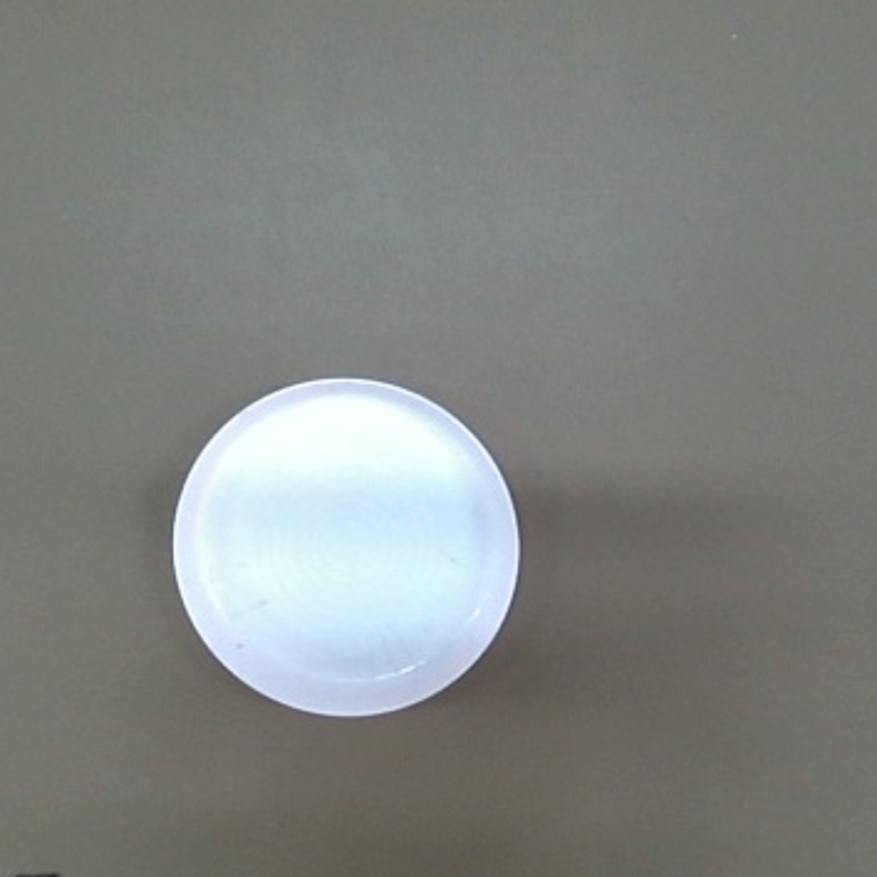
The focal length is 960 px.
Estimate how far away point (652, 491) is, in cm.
52.3
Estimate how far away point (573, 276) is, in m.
0.501
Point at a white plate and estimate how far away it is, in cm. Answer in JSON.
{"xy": [348, 541], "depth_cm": 52.7}
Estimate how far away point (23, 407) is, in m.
0.517
